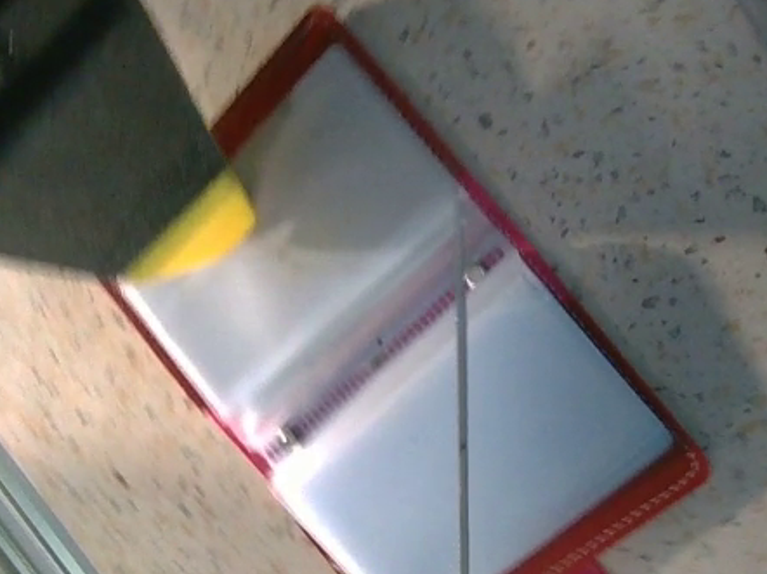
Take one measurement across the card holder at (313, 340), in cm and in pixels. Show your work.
True size ≈ 14.0 cm
Opposite edges: (238, 174), (569, 567)
Size in the image = sqrt((569 - 238)^2 + (567 - 174)^2) = 514 px
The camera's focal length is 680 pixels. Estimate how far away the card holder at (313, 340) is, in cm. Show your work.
Distance from the camera = focal length * true size / size in the image = 680 * 14.0 / 514 = 18.5 cm
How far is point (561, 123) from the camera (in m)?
0.171
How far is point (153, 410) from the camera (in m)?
0.210
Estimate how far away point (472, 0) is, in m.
0.170
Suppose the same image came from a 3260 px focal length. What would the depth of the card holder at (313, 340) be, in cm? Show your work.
Distance from the camera = focal length * true size / size in the image = 3260 * 14.0 / 514 = 88.8 cm
